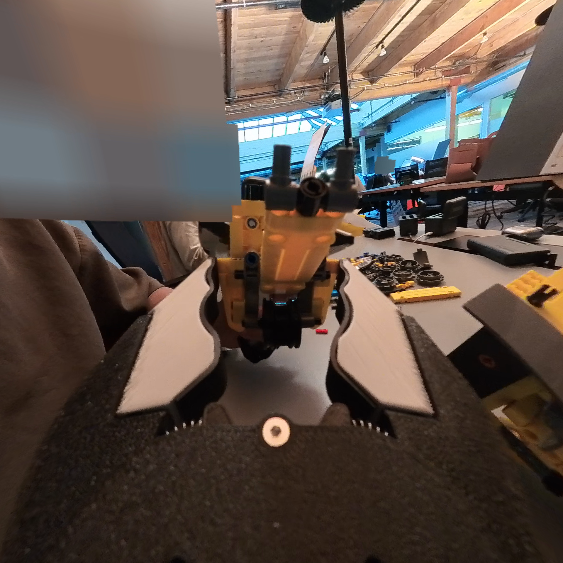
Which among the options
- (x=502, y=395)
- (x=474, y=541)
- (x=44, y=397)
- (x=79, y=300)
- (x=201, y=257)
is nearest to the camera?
(x=474, y=541)

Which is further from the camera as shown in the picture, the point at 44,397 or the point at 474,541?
the point at 44,397

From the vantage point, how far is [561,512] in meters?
0.12

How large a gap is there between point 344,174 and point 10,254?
0.30 metres

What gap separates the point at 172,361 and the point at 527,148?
481 mm

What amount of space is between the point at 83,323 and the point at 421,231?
810 mm

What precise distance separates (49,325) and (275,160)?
0.888 feet

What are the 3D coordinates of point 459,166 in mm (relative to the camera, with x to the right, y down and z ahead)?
(1374, -889, 1825)

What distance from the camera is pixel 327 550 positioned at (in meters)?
0.04

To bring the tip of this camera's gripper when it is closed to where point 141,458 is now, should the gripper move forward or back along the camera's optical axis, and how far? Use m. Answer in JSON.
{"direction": "back", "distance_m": 0.105}

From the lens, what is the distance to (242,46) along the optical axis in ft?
13.03

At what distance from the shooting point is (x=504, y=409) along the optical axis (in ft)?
0.39

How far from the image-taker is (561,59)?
11.73 inches

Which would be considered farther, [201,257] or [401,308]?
[201,257]

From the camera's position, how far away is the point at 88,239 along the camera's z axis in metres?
0.32

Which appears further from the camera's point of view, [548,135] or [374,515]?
[548,135]

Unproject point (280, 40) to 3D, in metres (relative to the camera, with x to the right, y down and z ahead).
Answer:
(-0.018, -4.147, 4.067)

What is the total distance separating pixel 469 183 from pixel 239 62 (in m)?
4.85

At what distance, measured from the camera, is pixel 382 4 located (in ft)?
12.07

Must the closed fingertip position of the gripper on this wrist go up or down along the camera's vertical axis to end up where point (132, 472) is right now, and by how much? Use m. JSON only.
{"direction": "down", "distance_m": 0.051}

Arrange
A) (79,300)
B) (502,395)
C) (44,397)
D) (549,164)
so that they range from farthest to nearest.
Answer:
1. (549,164)
2. (79,300)
3. (44,397)
4. (502,395)

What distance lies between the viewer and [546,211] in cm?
274.5

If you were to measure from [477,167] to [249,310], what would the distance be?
235.1 centimetres

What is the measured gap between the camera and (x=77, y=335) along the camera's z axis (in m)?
0.24

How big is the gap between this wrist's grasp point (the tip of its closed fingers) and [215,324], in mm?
143

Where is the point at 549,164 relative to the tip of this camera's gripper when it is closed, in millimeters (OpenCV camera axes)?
(325, -128, 134)

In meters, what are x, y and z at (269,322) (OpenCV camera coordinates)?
(-0.007, 0.023, 0.135)
